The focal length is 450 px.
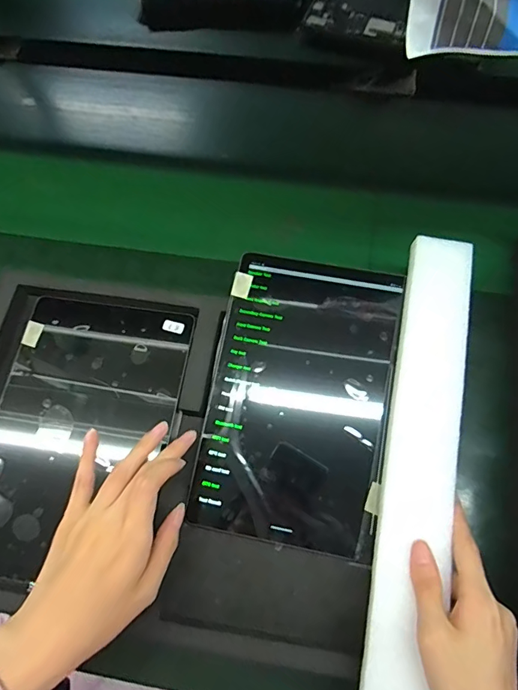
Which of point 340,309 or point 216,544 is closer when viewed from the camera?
point 216,544

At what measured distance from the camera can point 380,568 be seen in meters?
0.334

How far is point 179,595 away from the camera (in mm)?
366

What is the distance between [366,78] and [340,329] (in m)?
0.411

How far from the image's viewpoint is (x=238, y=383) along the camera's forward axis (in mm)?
413

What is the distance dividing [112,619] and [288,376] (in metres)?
0.229

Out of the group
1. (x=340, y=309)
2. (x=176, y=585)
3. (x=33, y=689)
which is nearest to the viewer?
(x=33, y=689)

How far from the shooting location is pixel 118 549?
0.298 metres

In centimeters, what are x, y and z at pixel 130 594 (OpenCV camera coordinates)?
(-8.5, 16.6, 29.7)

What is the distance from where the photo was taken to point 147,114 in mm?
606

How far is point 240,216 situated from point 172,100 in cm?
22.2

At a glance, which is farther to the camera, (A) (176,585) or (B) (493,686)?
(A) (176,585)

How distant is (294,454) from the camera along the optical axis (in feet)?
1.296

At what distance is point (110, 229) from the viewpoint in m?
0.559

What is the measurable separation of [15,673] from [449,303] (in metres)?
0.415

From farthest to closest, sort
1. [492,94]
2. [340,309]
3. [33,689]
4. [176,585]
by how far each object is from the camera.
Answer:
1. [492,94]
2. [340,309]
3. [176,585]
4. [33,689]

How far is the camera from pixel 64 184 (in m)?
0.560

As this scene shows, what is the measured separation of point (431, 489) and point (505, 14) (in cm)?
30.7

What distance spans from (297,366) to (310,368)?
1.2 cm

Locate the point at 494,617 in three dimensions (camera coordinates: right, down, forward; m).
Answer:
(0.152, 0.176, 0.290)

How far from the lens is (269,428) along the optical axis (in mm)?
402

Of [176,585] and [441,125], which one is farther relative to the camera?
[441,125]

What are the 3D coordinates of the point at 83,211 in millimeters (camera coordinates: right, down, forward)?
(-218, -166, 558)
